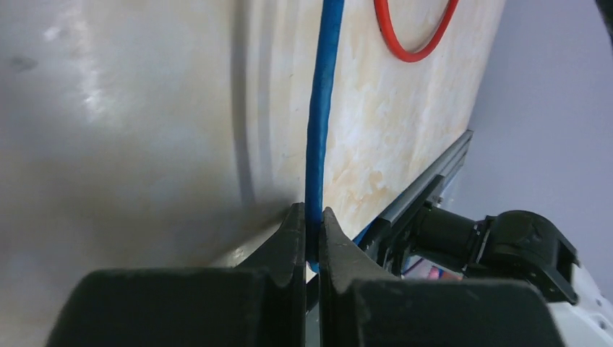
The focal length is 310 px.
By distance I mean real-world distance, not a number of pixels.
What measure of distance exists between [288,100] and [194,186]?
0.170 ft

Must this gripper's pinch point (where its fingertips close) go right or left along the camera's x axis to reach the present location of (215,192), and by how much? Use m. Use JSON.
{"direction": "left", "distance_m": 0.034}

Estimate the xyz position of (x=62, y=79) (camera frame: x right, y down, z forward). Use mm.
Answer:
(-52, -20, 65)

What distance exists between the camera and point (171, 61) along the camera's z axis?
8.3 cm

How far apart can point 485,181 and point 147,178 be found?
65.3cm

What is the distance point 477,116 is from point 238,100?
58.8 centimetres

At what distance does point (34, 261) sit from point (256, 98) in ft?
0.251

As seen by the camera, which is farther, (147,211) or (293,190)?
(293,190)

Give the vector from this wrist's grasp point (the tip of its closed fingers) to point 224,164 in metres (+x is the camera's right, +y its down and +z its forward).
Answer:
(-0.031, -0.022, -0.039)

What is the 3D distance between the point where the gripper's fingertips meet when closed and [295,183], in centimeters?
1.7

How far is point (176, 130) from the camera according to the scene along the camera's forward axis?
0.296ft

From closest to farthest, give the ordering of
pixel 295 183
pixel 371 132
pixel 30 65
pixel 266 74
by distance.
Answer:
1. pixel 30 65
2. pixel 266 74
3. pixel 295 183
4. pixel 371 132

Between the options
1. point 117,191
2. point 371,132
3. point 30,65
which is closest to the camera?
point 30,65

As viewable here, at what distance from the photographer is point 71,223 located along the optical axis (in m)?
0.075

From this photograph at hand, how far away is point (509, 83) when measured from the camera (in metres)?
0.532

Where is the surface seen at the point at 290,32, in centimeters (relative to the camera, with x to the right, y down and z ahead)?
(-0.8, -5.3, 11.6)

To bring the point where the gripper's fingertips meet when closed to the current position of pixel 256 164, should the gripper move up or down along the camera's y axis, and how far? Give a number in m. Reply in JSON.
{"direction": "up", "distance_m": 0.023}

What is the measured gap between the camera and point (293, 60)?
0.122 metres

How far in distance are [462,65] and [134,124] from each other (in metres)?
0.393

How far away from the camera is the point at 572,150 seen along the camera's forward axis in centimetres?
51.3

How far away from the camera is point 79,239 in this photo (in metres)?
0.078

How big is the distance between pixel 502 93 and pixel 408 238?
0.369m

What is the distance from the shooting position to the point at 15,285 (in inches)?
2.74

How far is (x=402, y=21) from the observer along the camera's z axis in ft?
0.636

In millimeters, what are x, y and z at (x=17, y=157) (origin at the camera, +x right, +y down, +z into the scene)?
(-60, -3, 63)

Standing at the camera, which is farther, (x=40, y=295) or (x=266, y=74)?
(x=266, y=74)
